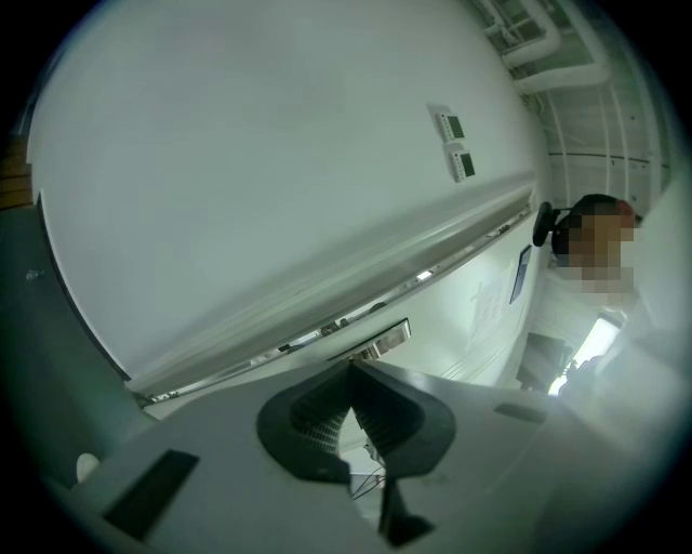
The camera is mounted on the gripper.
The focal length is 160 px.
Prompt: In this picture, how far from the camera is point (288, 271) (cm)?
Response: About 32.4 centimetres.

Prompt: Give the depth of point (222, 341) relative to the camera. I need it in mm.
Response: About 318 millimetres.

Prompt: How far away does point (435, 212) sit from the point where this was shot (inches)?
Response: About 14.5 inches.

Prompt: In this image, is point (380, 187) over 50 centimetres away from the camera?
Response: No.

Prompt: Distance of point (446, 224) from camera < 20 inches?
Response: Yes.

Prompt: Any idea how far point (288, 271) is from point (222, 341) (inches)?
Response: About 9.4 inches.

